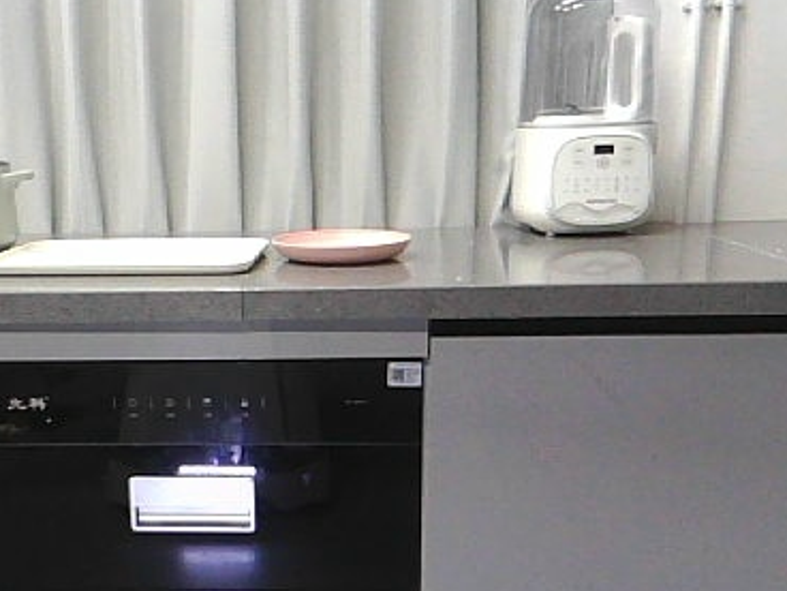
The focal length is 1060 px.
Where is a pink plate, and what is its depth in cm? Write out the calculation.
Position in the image: (341, 245)
Opposite edges: (272, 247), (407, 247)
Span in pixels = 407 - 272 = 135 px
Actual span ≈ 18.5 cm
Depth = focal length · actual span / span in pixels = 1060 · 18.5 / 135 = 145.3 cm
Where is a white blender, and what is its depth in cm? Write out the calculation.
Position in the image: (589, 120)
Opposite edges: (520, 110), (653, 110)
Span in pixels = 653 - 520 = 133 px
Actual span ≈ 21.9 cm
Depth = focal length · actual span / span in pixels = 1060 · 21.9 / 133 = 174.5 cm
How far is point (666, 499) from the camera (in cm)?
132.5
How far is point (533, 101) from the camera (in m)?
1.76
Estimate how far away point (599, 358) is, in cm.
127.6
